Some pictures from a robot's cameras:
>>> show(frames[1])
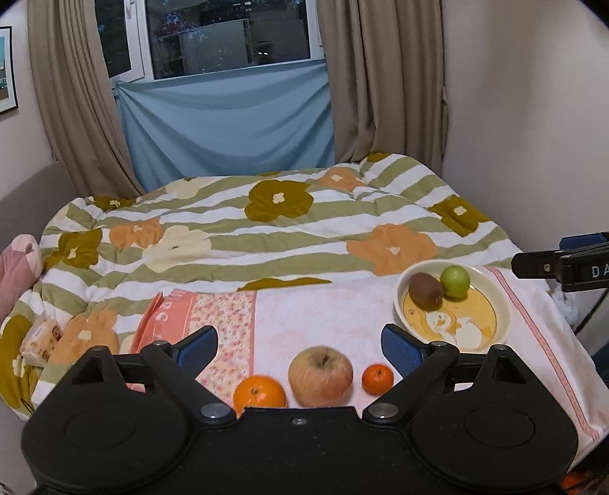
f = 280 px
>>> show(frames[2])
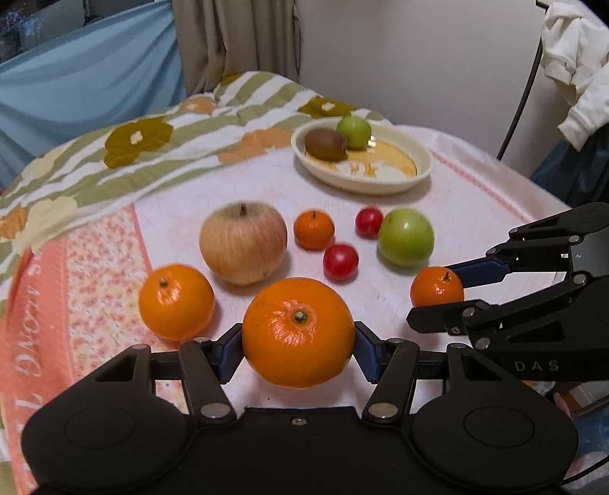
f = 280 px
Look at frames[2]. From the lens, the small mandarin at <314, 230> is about 26 centimetres away.
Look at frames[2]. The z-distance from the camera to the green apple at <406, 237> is 23 centimetres.
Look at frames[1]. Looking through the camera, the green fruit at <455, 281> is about 39 centimetres away.
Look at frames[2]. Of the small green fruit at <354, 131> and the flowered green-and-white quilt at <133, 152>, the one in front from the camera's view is the small green fruit.
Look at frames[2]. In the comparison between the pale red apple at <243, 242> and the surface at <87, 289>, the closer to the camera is the pale red apple at <243, 242>.
